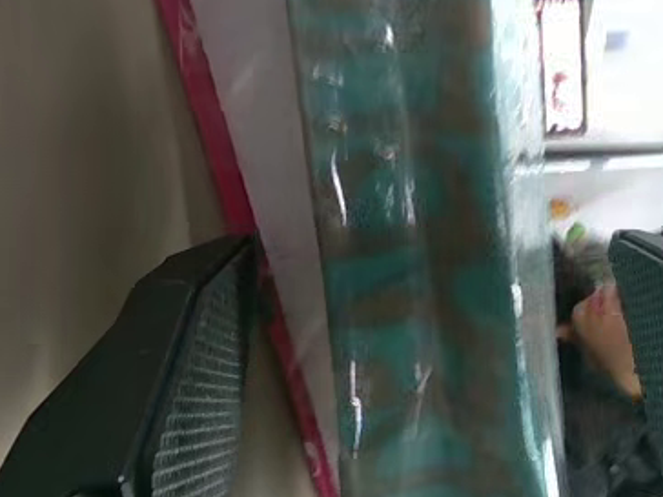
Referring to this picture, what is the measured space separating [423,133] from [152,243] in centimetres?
4.0

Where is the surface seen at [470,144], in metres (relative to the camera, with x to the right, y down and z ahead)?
(0.016, -0.012, 0.080)

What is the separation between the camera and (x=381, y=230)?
0.274ft

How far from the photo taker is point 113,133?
0.297 ft

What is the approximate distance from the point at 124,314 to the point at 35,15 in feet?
0.117

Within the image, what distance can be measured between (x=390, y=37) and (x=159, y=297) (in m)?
0.039

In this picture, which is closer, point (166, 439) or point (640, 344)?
point (166, 439)

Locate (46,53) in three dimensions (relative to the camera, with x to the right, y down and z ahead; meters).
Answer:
(-0.033, -0.023, 0.083)

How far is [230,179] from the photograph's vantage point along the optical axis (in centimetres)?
10.8

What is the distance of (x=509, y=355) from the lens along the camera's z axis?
0.086m

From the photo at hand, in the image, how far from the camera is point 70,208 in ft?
0.277

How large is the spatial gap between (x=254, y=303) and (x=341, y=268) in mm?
13

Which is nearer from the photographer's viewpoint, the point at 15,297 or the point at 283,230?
the point at 15,297

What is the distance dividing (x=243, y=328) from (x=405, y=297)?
0.065ft

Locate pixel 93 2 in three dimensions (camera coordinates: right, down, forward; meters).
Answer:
(-0.029, -0.030, 0.088)

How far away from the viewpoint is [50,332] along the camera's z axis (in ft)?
0.266

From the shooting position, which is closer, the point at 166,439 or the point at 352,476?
the point at 166,439

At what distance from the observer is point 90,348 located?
86mm

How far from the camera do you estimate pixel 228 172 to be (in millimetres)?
107

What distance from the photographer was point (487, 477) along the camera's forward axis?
0.291 feet
